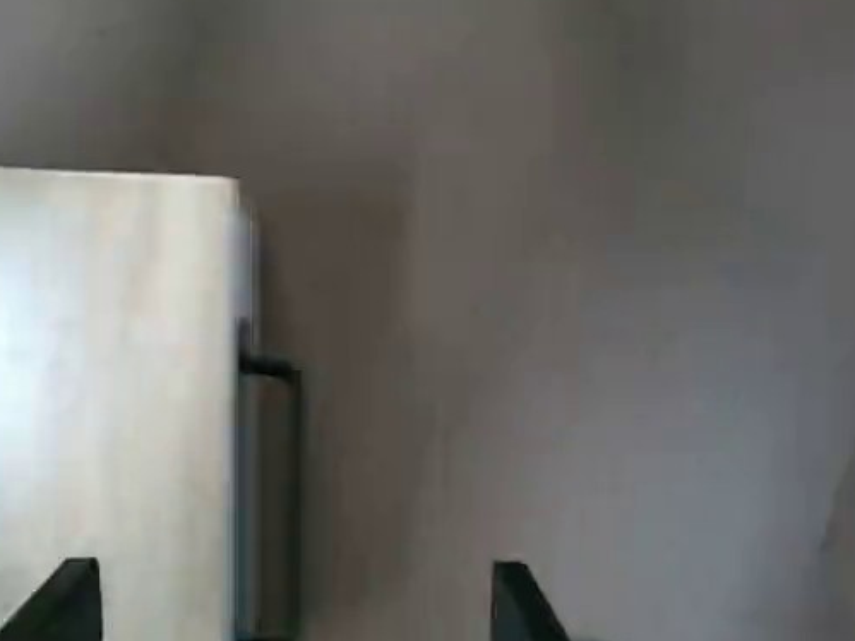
Q1. Relative to the gripper, how far over to the left or right is the dark bar handle at [297, 508] (cm)? A rough figure will do.
A1. left: 3 centimeters

Q2. Estimate how much forward motion is left before the fingertips draw level with the dark bar handle at [297, 508]. Measure in cm. A rough figure will do.
A2. roughly 34 centimeters

